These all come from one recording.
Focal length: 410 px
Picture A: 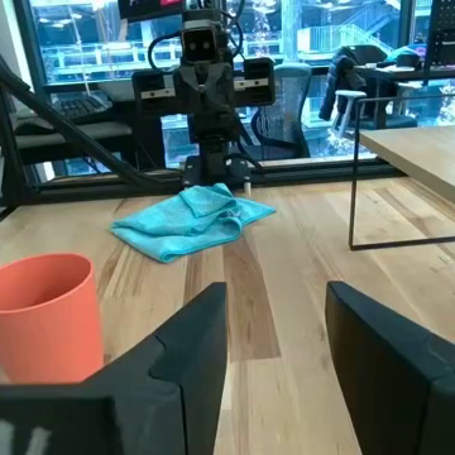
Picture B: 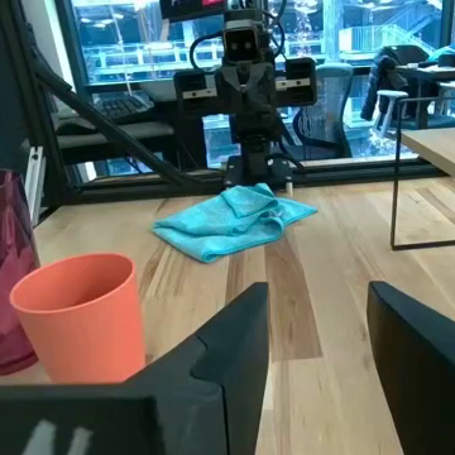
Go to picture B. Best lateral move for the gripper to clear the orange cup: right.
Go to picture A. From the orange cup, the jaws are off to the right as seen in the photo.
